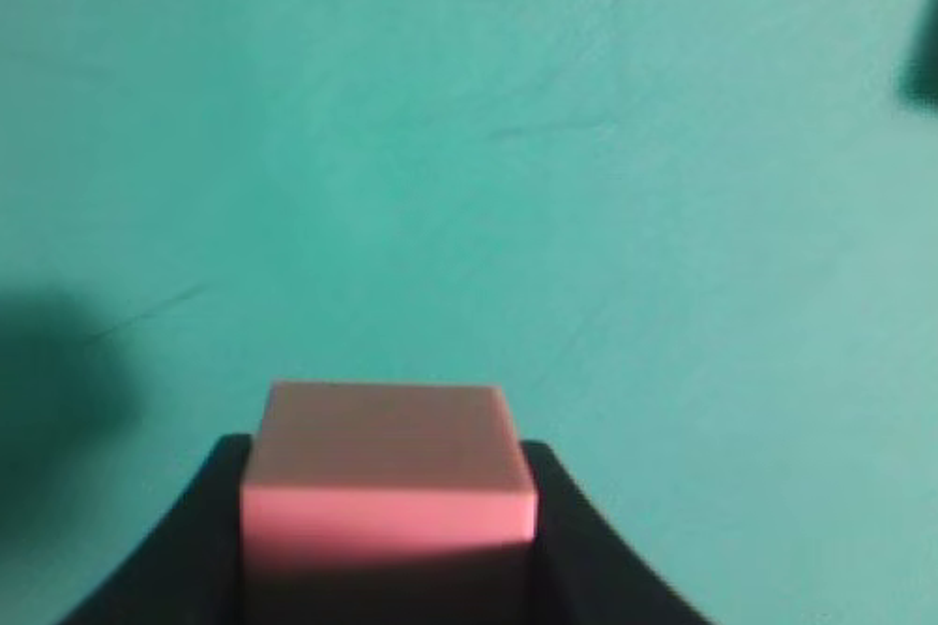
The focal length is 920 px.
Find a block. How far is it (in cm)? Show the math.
Position in the image: (388, 494)
Edge pixels: (244, 550), (527, 550)
Size in pixels = 527 - 244 = 283 px
Real size ≈ 2.8 cm
Distance = focal length · real size / size in pixels = 920 · 2.8 / 283 = 9.1 cm
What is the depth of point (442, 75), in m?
0.197
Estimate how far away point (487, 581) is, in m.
0.092
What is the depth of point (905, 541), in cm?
20.6
